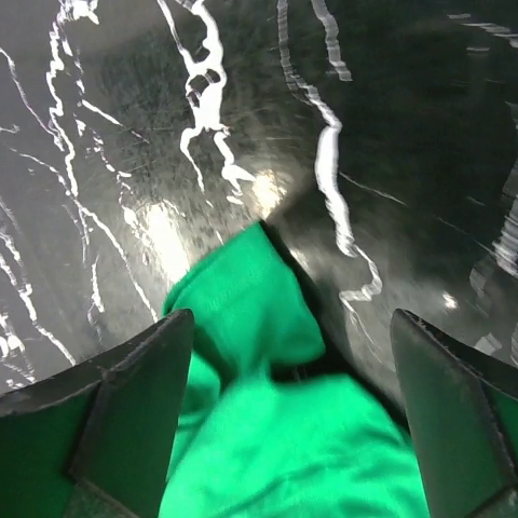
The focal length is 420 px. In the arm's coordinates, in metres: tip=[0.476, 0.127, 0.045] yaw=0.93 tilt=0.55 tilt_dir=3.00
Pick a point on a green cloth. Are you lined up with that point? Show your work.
Green cloth: at (266, 448)
Spot straight below the gripper: (312, 282)
Gap right in the picture ≈ -0.017 m
Gap up in the picture ≈ -0.080 m
Picture right, in the arm's axes = (cos(yaw), sin(yaw)) = (cos(0.93), sin(0.93)) = (0.598, 0.802)
Picture up, in the arm's axes = (-sin(yaw), cos(yaw)) = (-0.802, 0.598)
Move = gap right × picture right + gap up × picture up = -0.017 × (0.598, 0.802) + (-0.080) × (-0.802, 0.598) = (0.054, -0.061) m
Goal = tip + move = (0.476, 0.127) + (0.054, -0.061) = (0.530, 0.066) m
Distance to move = √(0.054² + (-0.061)²) = 0.081 m
Lined up (within 0.02 m)? 0.081 ≥ 0.02, so no
